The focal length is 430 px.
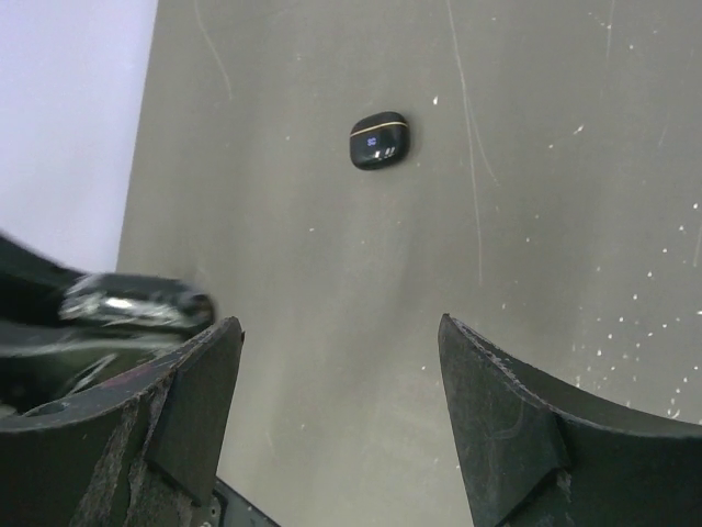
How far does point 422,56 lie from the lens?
35.6 centimetres

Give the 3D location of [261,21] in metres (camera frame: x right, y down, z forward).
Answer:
(-0.104, -0.286, 0.497)

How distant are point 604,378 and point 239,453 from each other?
0.36 meters

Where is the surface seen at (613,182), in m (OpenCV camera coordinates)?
(0.162, -0.052, 0.263)

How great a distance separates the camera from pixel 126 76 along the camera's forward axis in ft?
2.25

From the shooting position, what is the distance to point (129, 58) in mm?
685

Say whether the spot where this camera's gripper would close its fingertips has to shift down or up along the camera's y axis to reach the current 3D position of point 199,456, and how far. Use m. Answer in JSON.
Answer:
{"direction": "down", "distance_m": 0.026}

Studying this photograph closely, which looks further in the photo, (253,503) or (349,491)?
(253,503)

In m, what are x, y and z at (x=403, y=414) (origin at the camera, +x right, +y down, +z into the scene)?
(0.041, 0.116, 0.339)

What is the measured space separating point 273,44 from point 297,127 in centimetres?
11.7

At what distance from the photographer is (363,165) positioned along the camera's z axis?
365mm

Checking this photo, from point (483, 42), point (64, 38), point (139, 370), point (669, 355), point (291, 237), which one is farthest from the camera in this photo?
point (64, 38)

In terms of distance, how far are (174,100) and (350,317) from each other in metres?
0.44

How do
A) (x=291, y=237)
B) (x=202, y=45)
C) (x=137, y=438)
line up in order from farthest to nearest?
(x=202, y=45) → (x=291, y=237) → (x=137, y=438)

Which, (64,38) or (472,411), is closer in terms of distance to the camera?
(472,411)

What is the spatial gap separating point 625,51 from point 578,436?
0.29 m

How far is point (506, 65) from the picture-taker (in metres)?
0.31

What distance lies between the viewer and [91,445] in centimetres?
6.0

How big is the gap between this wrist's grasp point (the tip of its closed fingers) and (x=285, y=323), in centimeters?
28.8

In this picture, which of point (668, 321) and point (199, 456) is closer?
point (199, 456)

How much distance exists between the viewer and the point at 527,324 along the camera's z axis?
28.7 cm

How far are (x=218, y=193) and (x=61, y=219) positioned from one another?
30.9 cm

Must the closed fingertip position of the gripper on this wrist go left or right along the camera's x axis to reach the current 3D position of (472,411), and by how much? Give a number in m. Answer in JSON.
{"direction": "right", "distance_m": 0.035}

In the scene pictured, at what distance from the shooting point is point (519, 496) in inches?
3.17

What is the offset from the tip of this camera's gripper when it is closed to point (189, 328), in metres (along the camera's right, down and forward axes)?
(-0.072, 0.009, 0.052)

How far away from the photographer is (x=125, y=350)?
194 mm

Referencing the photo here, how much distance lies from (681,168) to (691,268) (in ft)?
0.19
